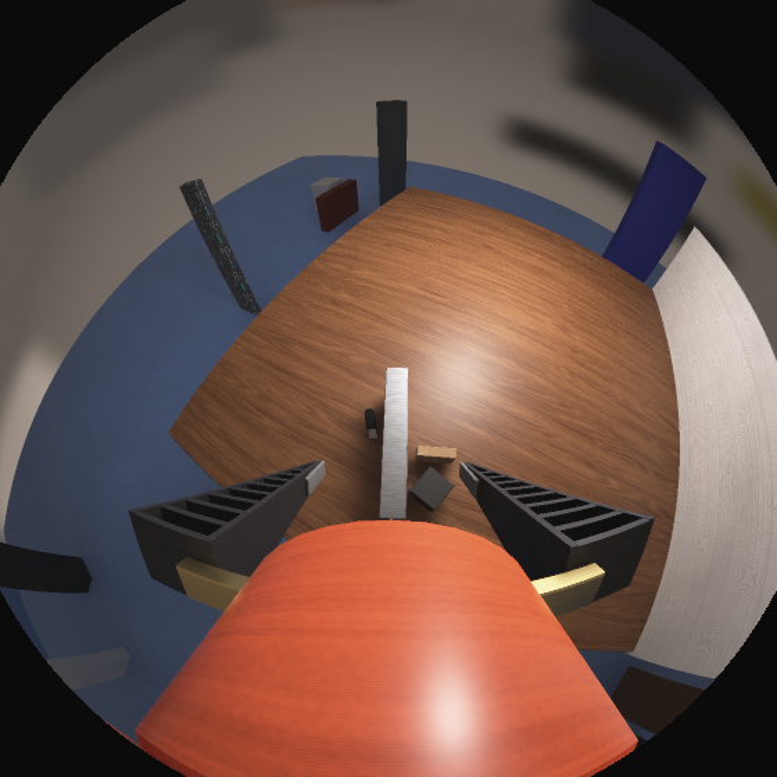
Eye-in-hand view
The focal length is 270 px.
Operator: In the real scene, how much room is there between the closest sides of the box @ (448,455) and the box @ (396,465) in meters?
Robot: 0.016 meters
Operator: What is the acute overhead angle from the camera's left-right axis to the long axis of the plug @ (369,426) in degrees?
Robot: 81 degrees
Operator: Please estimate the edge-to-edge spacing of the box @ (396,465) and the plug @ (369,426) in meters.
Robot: 0.013 meters
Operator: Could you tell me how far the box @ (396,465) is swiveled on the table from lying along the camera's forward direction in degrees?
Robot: 4 degrees
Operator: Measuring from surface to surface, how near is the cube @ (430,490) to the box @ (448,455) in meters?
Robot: 0.015 meters
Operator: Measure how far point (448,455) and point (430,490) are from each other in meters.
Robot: 0.058 meters
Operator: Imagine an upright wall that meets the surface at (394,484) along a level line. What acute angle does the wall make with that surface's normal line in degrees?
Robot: 0 degrees
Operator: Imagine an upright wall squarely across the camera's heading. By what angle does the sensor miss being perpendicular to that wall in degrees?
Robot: 28 degrees
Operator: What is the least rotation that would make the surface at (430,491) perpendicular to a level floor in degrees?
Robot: 90 degrees
